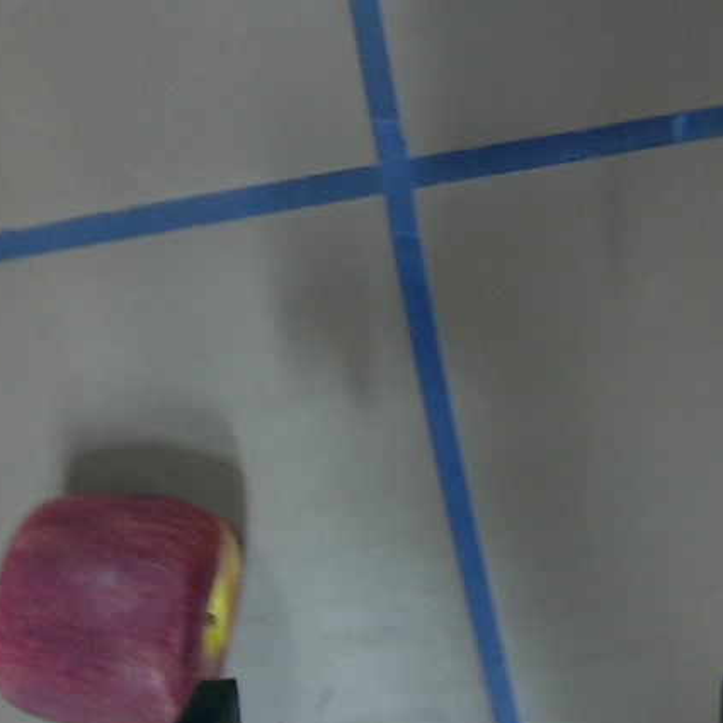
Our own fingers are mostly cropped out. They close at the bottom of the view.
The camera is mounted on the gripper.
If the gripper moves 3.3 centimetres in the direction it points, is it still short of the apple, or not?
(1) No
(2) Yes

(2) Yes

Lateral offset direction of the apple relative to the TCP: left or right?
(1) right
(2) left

(2) left

